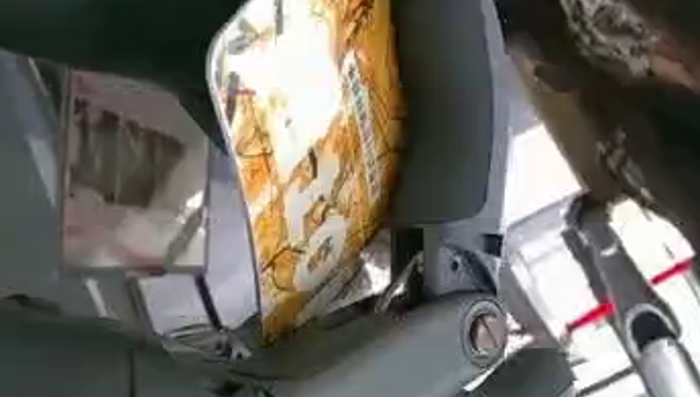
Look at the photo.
Q1. need distance the surface at (617, 267) to the surface at (652, 351)
In meters, please.
A1. 0.2 m

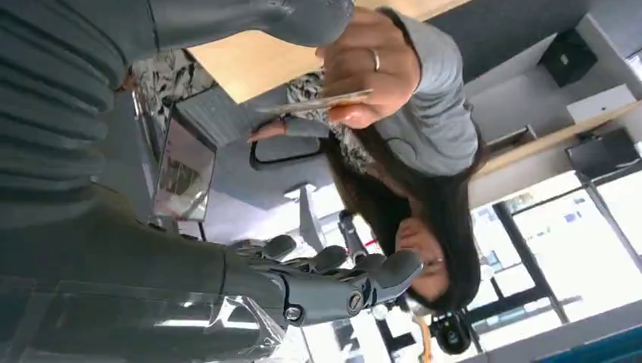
Q2. need distance the surface at (341, 134) to the surface at (508, 179)
Options: 2.3 m | 1.2 m | 4.5 m
A2. 2.3 m

